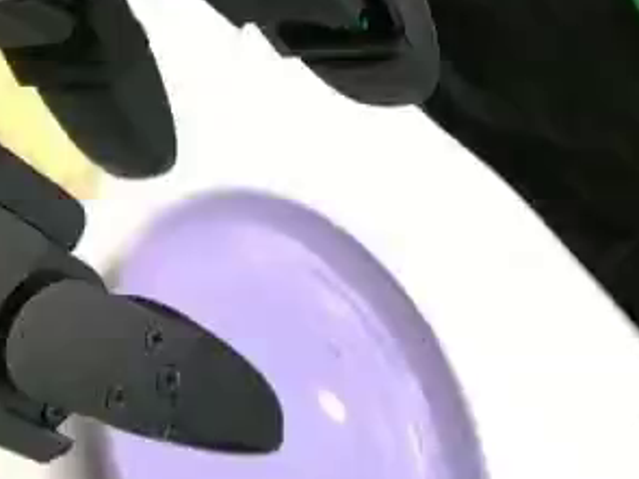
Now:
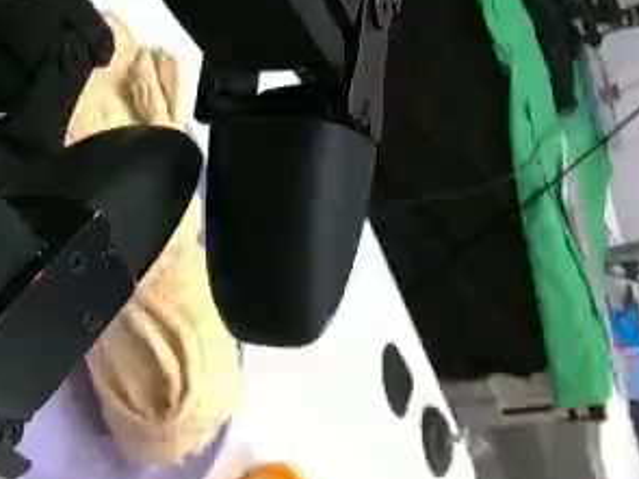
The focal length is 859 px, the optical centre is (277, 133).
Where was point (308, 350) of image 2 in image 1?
[564, 443]
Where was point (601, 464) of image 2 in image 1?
out of view
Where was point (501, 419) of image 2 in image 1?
out of view
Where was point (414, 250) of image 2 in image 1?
out of view
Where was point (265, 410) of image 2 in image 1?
out of view
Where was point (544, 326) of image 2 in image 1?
out of view
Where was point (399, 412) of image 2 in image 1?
out of view
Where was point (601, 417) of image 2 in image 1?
out of view
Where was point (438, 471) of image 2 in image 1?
out of view
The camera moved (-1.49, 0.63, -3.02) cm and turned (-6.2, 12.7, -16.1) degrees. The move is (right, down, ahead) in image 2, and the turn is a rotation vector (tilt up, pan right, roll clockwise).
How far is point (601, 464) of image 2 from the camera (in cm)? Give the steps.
Match in image 1: out of view, so can't triangulate
Estimated depth ≈ 107.4 cm
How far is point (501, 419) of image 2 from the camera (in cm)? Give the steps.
Match in image 1: out of view, so can't triangulate
Estimated depth ≈ 109.9 cm
